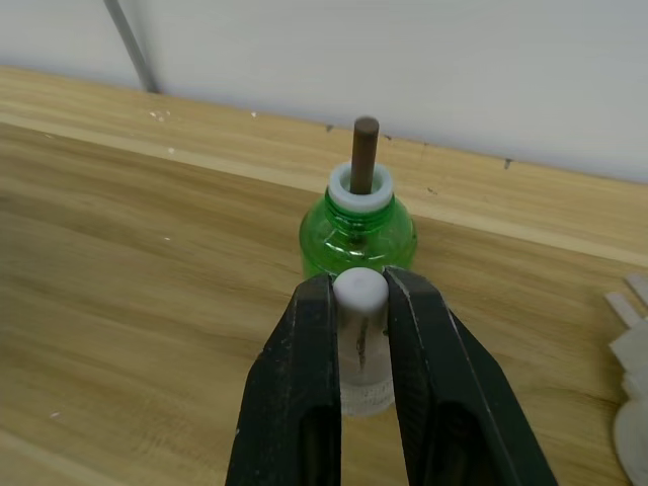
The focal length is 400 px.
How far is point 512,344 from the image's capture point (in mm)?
154

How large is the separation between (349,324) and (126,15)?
0.882ft

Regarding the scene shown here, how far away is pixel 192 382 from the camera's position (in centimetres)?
15.2

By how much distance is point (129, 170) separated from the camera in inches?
8.99

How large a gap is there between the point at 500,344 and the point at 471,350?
0.100 m

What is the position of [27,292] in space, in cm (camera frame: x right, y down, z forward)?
(-13.7, 2.4, 17.9)

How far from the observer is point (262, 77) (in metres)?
0.252

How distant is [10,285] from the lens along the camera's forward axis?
182 millimetres

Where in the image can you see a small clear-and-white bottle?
(360,344)

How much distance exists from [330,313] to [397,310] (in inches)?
0.61

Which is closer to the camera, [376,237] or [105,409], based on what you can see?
[376,237]

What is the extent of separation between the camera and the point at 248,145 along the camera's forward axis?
0.785 ft

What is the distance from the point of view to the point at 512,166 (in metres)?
0.219

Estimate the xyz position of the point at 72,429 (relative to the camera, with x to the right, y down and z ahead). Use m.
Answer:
(-0.093, 0.070, 0.144)

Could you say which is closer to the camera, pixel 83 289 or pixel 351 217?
pixel 351 217

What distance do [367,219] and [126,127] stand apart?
0.211m

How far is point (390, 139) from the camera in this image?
9.36 inches

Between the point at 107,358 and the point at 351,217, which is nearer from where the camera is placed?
the point at 351,217
